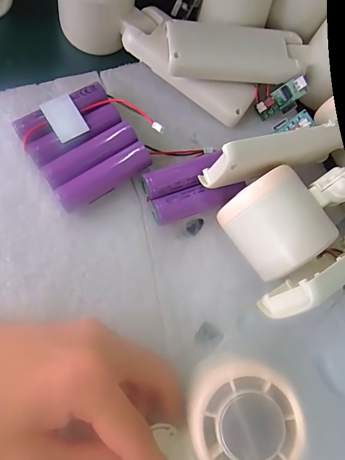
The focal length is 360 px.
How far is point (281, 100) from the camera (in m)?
0.269
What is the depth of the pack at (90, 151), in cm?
24.1
